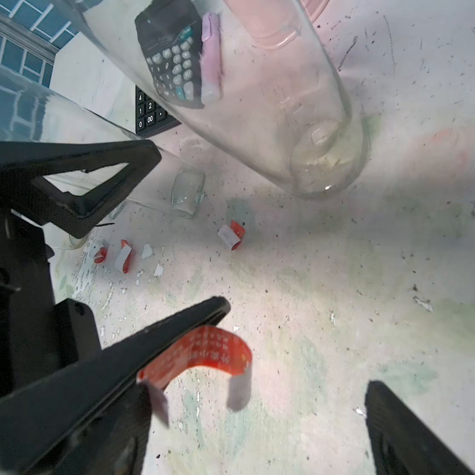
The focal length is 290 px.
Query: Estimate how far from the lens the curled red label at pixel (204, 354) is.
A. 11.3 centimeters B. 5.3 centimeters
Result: A
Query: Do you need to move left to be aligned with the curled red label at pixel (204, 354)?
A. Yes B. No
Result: A
